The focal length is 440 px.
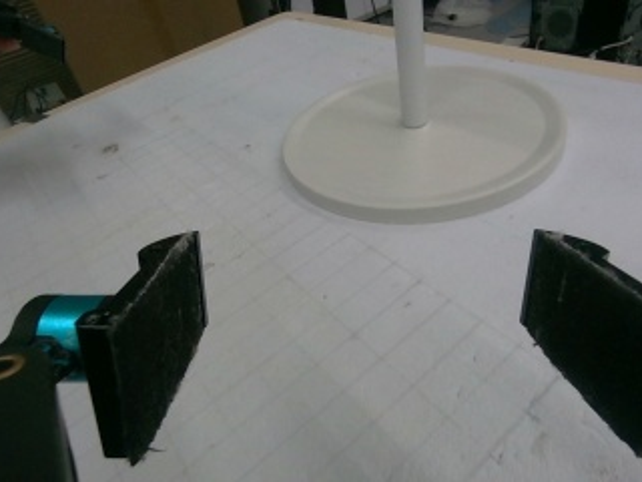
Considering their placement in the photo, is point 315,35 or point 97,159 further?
point 315,35

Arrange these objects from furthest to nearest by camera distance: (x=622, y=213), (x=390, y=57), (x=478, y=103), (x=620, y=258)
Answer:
1. (x=390, y=57)
2. (x=478, y=103)
3. (x=622, y=213)
4. (x=620, y=258)

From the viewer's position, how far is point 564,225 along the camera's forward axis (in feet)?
0.795

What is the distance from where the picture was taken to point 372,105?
1.214 feet

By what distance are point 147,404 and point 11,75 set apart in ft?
8.675

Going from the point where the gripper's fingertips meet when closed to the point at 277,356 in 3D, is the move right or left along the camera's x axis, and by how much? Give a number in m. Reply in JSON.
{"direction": "left", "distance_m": 0.030}

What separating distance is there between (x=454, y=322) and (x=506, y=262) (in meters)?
0.049

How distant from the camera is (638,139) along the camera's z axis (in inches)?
11.26

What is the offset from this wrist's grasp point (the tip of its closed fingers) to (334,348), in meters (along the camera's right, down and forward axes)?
(-0.002, 0.046, 0.099)

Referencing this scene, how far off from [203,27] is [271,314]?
1.950 metres

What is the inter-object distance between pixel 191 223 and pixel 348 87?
199 millimetres

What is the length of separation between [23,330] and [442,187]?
239mm

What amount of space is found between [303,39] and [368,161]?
346 mm

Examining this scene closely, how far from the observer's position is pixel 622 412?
0.235ft

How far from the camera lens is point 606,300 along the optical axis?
0.244 feet

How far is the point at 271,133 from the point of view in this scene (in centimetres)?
39.2

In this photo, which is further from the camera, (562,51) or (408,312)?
(562,51)

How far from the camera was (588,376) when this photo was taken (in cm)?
8.0

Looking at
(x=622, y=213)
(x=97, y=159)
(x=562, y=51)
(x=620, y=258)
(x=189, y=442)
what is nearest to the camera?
(x=189, y=442)

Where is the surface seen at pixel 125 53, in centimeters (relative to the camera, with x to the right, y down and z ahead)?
(-79.1, -75.9, 174.8)

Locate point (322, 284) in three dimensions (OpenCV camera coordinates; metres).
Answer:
(0.001, 0.024, 0.244)

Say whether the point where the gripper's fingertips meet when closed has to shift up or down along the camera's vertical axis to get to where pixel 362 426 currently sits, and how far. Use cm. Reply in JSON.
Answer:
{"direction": "down", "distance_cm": 7.1}

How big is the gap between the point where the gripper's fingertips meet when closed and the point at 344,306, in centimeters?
12.1

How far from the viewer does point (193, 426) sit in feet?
0.642

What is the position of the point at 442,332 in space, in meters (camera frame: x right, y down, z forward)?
(0.058, 0.043, 0.207)

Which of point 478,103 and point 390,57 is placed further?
point 390,57

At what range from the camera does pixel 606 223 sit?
0.237 meters
